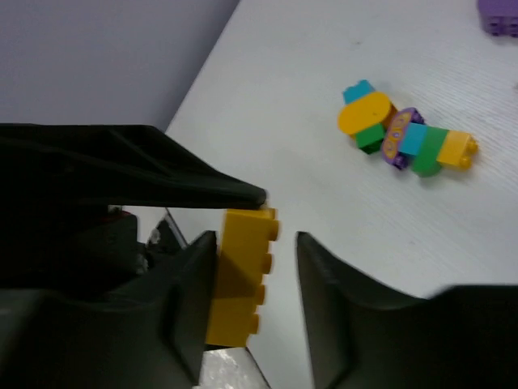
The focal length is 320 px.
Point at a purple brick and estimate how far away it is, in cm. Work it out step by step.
Pixel: (407, 117)
Opposite edges: (391, 163), (412, 107)
Size in pixels = sqrt((412 - 391)**2 + (163 - 107)**2) = 60 px
Actual size ~ 6.1 cm
Distance from the camera = focal length * actual size / size in pixels = 320 * 6.1 / 60 = 32.5 cm
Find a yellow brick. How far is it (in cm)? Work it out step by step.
Pixel: (248, 230)
Opposite edges: (217, 272), (261, 280)
Size in pixels = sqrt((261 - 217)**2 + (280 - 272)**2) = 45 px
Actual size ~ 1.9 cm
Distance from the camera = focal length * actual size / size in pixels = 320 * 1.9 / 45 = 13.5 cm
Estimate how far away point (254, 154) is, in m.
0.501
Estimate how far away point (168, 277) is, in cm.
9.0
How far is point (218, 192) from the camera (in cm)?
12.8
